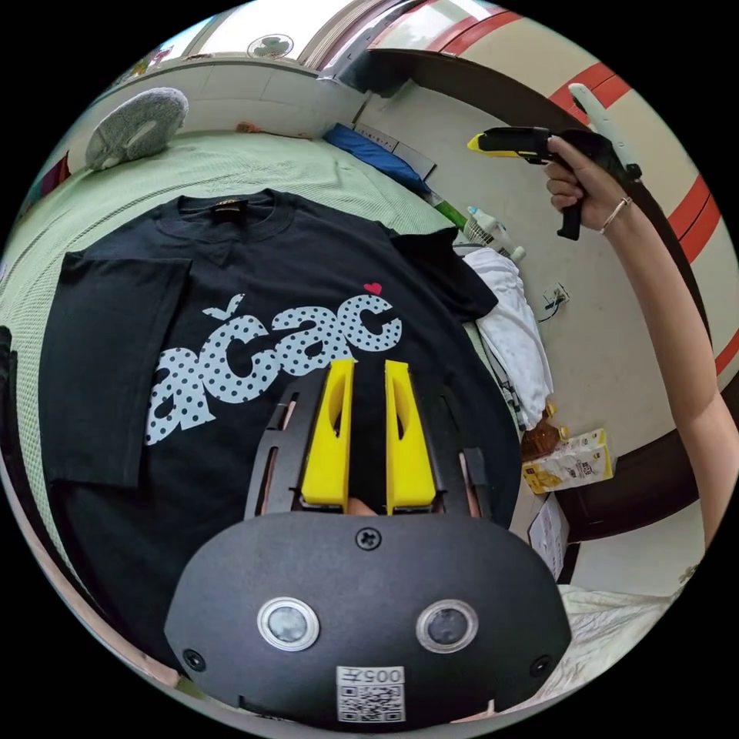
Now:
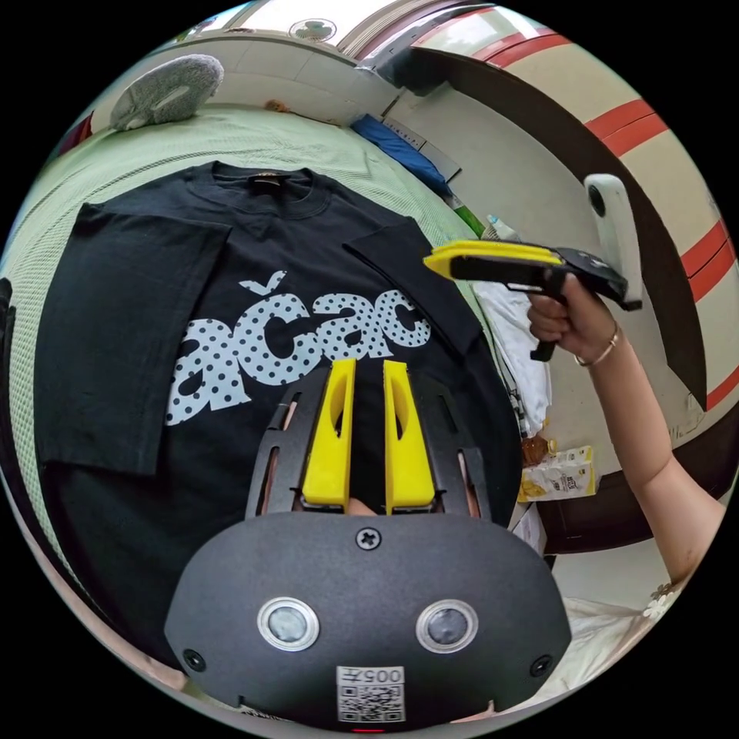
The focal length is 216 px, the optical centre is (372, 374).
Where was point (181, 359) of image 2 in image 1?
[155, 387]
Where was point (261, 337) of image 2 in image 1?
[223, 359]
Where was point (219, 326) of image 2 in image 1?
[186, 353]
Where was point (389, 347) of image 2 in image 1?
[353, 354]
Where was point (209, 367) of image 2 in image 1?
[179, 391]
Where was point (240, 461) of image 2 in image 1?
[209, 475]
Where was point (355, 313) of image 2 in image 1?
[315, 325]
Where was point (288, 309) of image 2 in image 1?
[246, 330]
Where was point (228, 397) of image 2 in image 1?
[195, 417]
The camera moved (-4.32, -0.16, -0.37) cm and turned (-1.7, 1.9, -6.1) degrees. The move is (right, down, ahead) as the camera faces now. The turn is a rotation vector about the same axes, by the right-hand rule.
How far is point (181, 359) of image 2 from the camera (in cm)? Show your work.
In image 1: (155, 387)
Lens distortion: too large to triangulate
Depth ~ 12.3 cm
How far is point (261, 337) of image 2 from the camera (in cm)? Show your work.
In image 1: (223, 359)
Lens distortion: too large to triangulate
Depth ~ 16.5 cm
